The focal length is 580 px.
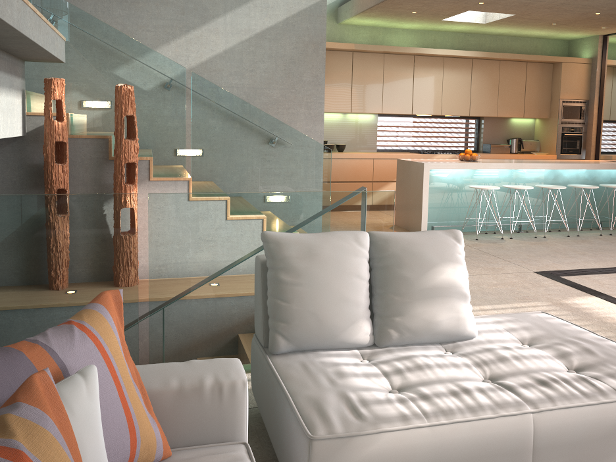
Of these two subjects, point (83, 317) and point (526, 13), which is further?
point (526, 13)

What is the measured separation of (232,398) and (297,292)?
70 cm

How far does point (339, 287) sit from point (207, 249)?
0.87m

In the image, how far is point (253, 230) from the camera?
306 centimetres

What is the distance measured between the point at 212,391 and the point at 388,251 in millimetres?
1105

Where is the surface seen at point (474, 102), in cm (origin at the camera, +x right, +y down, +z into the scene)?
(279, -213, 955)

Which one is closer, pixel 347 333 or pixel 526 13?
pixel 347 333

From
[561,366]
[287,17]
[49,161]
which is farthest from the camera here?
[287,17]

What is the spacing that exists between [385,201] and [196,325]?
1211 millimetres

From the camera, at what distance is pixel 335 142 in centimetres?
944

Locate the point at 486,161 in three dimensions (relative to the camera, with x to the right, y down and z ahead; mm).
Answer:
(2355, -915, 7599)

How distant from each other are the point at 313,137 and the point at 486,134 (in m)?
4.75

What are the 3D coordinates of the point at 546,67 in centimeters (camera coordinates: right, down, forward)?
(411, -281, 978)

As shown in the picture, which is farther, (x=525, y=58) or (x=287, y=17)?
(x=525, y=58)

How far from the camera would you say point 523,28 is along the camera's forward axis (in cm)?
912

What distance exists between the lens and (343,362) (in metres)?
2.38

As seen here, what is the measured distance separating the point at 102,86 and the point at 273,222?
2471 mm

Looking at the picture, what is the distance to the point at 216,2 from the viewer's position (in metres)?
6.05

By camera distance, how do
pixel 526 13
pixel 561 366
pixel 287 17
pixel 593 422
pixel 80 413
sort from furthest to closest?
pixel 526 13 > pixel 287 17 > pixel 561 366 > pixel 593 422 > pixel 80 413

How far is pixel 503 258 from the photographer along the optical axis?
6.03 meters

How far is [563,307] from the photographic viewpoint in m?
4.45

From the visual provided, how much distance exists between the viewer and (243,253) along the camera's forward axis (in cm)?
307

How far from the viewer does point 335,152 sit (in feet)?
30.2
